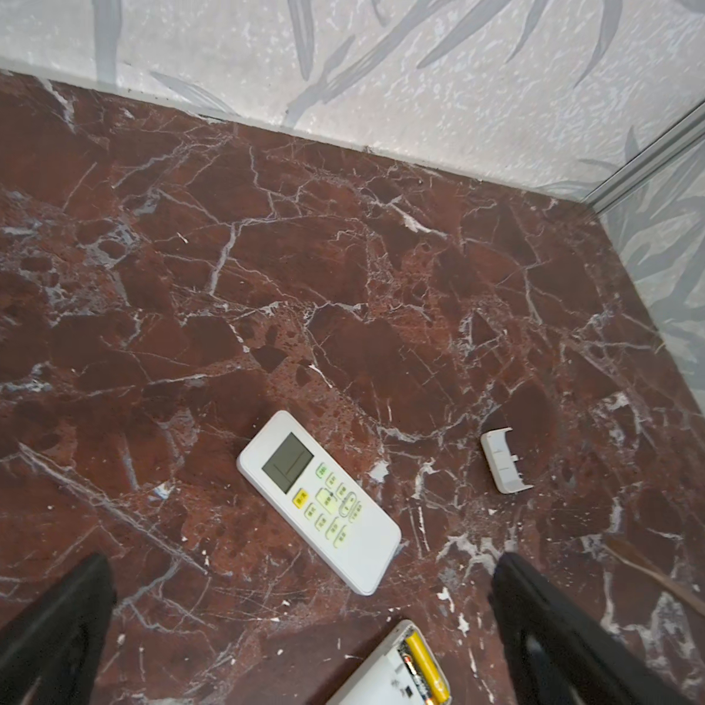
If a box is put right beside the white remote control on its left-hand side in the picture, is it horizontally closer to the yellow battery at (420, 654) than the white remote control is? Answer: No
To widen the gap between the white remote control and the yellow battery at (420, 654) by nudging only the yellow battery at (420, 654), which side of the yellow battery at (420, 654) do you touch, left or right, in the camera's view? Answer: Left
